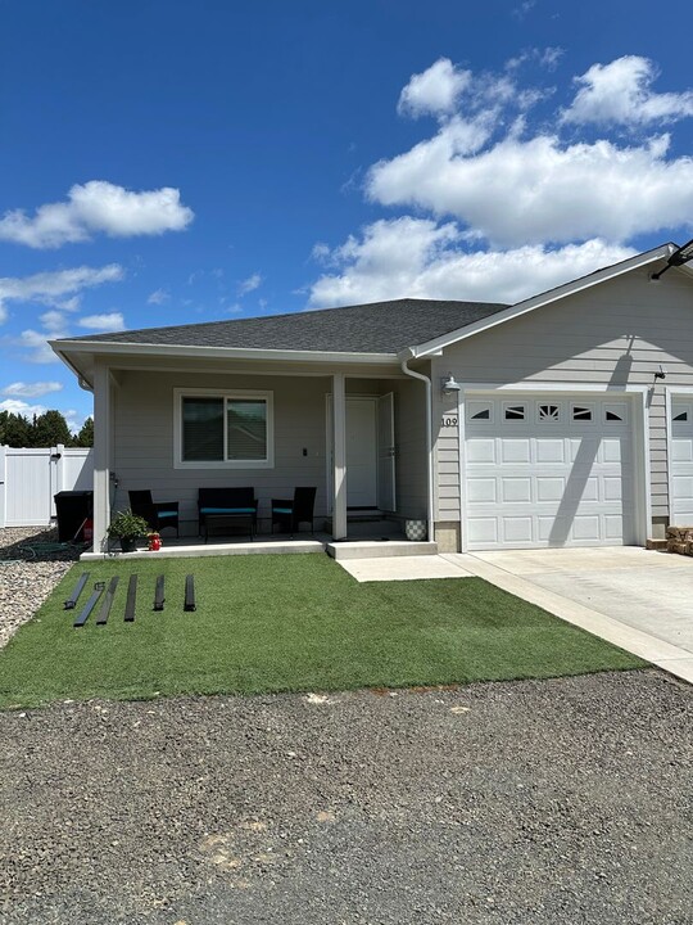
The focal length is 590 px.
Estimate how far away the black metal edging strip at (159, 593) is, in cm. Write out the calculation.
Edge pixels: (162, 575), (158, 611)
Physical span ≈ 36.8 cm
Apparent span = √((162 - 158)² + (611 - 575)²) = 36 px
Depth = focal length · physical span / apparent span = 590 · 36.8 / 36 = 603.1 cm
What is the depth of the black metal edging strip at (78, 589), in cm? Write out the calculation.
Edge pixels: (86, 572), (67, 610)
Physical span ≈ 43.4 cm
Apparent span = √((86 - 67)² + (610 - 572)²) = 42 px
Depth = focal length · physical span / apparent span = 590 · 43.4 / 42 = 609.7 cm
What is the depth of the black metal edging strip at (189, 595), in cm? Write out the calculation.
Edge pixels: (189, 574), (189, 612)
Physical span ≈ 38.7 cm
Apparent span = 612 - 574 = 38 px
Depth = focal length · physical span / apparent span = 590 · 38.7 / 38 = 600.9 cm
